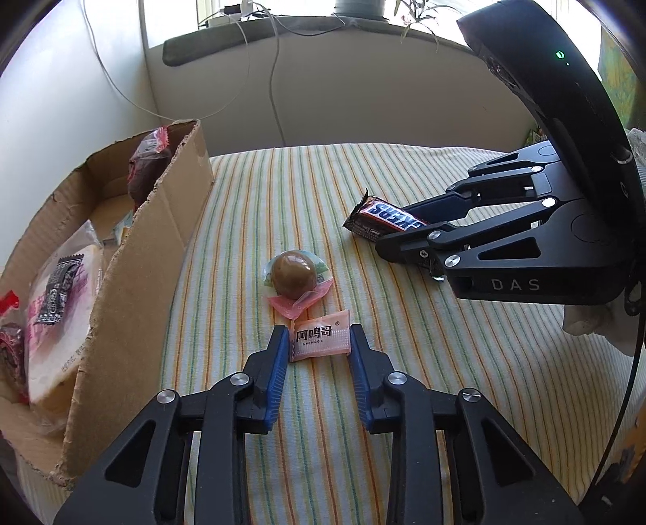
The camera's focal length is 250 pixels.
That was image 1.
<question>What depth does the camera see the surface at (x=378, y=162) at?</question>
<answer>23.2 cm</answer>
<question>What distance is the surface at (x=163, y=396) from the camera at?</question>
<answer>6.3 cm</answer>
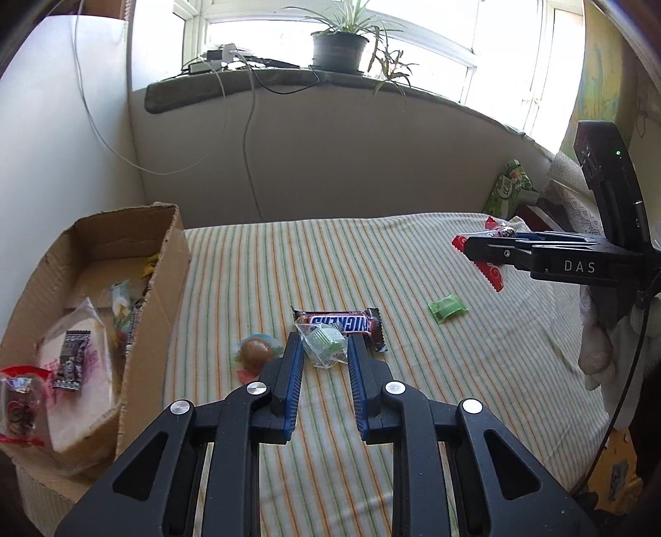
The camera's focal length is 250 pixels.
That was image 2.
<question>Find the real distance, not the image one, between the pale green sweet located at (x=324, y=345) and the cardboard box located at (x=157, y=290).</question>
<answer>12.7 cm</answer>
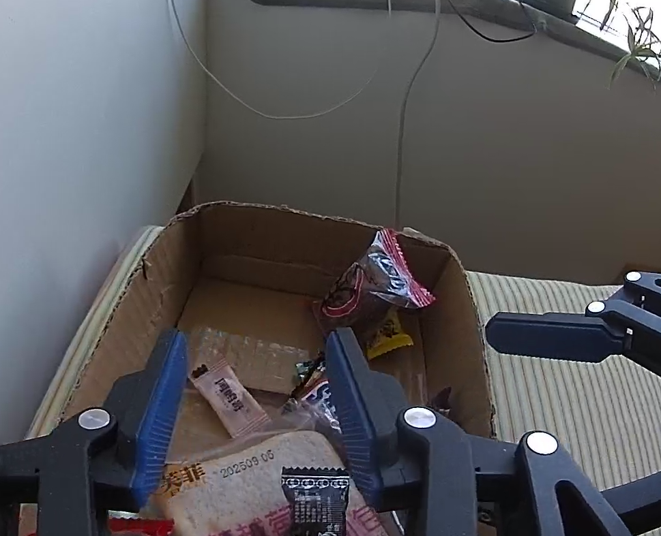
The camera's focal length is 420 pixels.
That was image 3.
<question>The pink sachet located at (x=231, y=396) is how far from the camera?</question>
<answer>21.3 cm</answer>
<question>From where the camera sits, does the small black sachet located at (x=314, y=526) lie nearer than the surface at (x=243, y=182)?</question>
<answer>yes</answer>
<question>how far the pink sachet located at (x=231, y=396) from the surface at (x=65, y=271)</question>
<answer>13.9 cm</answer>
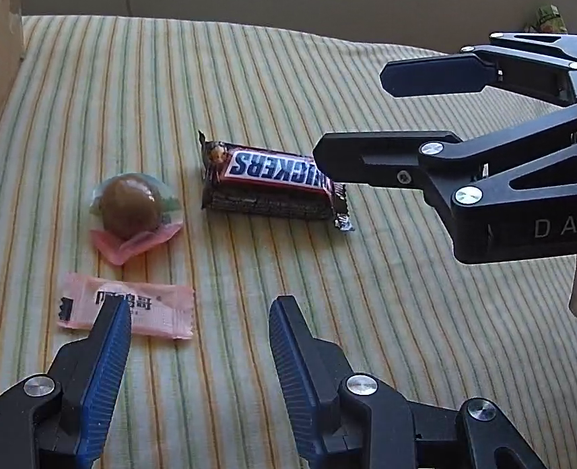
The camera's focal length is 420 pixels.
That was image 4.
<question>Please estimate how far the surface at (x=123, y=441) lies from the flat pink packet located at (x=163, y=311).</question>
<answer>4.9 cm</answer>
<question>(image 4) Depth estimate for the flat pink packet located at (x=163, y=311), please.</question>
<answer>14.3 cm</answer>
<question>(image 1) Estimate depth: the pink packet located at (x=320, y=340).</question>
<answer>11.6 cm</answer>
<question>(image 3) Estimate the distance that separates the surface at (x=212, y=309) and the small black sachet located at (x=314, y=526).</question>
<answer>15.2 cm</answer>
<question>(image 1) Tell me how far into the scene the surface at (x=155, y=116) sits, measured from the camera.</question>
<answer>41.4 cm</answer>
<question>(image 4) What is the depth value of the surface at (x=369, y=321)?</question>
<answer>17.7 cm</answer>
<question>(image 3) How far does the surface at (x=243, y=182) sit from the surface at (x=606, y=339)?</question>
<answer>60.0 cm</answer>
